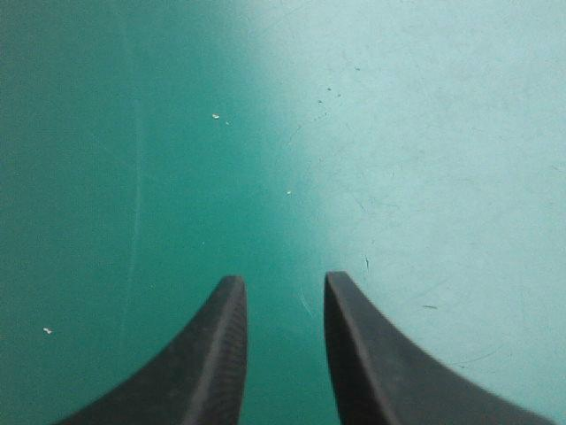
Taking depth into account, what's the distance between the surface at (x=188, y=116) and the surface at (x=38, y=137)?
A. 11.1 in
B. 22.0 in
C. 2.8 in
D. 5.6 in
D
Can you estimate how far the surface at (x=442, y=289) is from the surface at (x=207, y=250)?
A. 1.6 in
B. 6.9 in
C. 3.3 in
B
Could you estimate how far the surface at (x=346, y=46) is from the camera?
A. 25.0 in
B. 14.7 in
C. 42.3 in
B
Which is closest to the camera between the surface at (x=207, y=250) and the surface at (x=38, y=137)?
A. the surface at (x=38, y=137)
B. the surface at (x=207, y=250)
B
Say the depth of the surface at (x=80, y=361).
A. 13.2 in
B. 23.5 in
C. 41.8 in
A
Distance of the surface at (x=188, y=116) from the lens?
A. 15.0 in
B. 8.0 in
C. 4.3 in
A
Depth estimate for the surface at (x=442, y=289), please.
A. 17.1 in
B. 12.0 in
B
